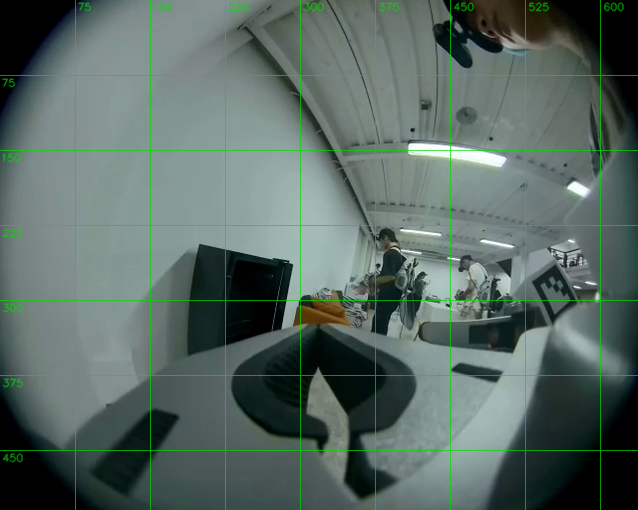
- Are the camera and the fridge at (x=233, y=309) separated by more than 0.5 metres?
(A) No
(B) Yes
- B
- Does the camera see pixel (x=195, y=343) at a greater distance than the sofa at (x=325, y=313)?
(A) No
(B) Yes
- A
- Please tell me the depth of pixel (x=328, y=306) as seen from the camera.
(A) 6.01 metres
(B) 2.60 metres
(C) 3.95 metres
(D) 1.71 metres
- D
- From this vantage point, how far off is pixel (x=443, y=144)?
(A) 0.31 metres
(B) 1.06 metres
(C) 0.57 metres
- B
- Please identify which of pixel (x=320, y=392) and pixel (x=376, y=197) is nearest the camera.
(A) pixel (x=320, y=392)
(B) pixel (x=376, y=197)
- A
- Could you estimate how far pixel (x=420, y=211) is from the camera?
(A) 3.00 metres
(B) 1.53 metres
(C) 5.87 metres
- A
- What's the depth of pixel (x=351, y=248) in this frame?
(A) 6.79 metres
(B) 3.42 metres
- B
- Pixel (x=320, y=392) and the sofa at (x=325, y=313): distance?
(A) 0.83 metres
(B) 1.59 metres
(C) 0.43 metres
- A
